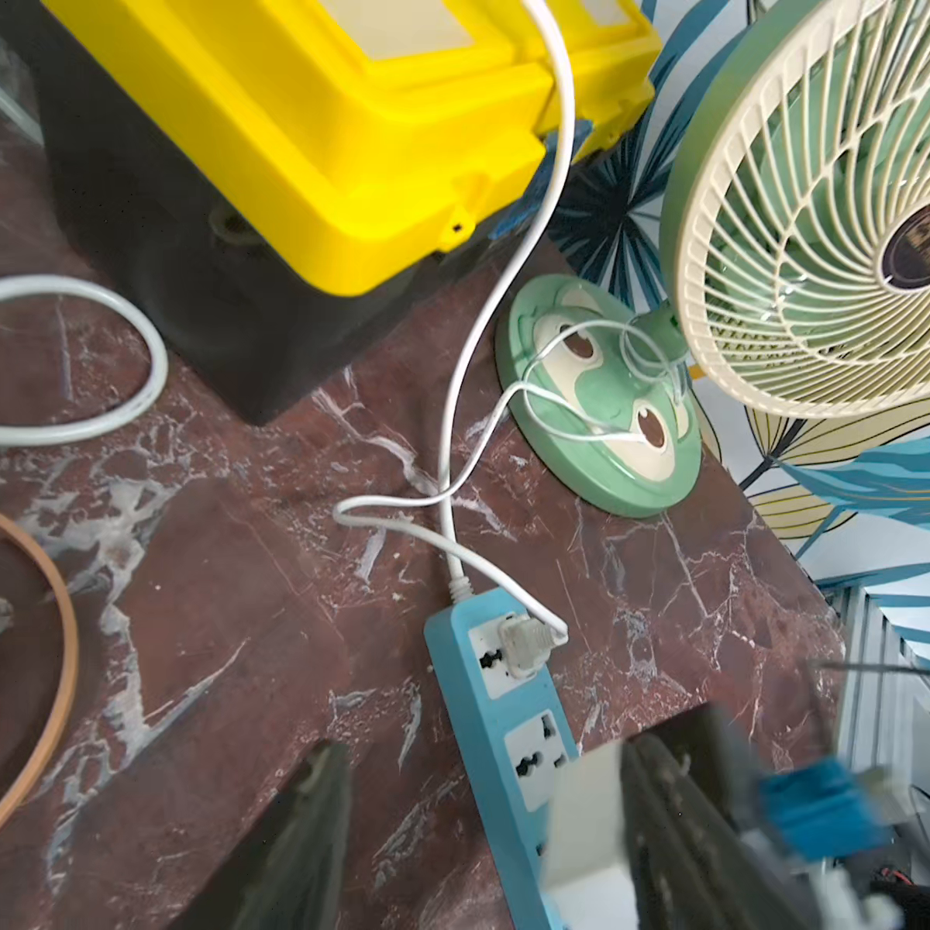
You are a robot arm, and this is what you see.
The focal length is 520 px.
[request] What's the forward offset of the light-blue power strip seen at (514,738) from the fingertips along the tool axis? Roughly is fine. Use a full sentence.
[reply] Projected onto the approach axis, the distance from the fingertips to the light-blue power strip seen at (514,738) comes to 0.11 meters.
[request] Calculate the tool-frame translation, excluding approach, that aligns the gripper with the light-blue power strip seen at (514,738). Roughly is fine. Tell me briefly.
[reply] Shift 0.02 meters to the right and 0.14 meters down.
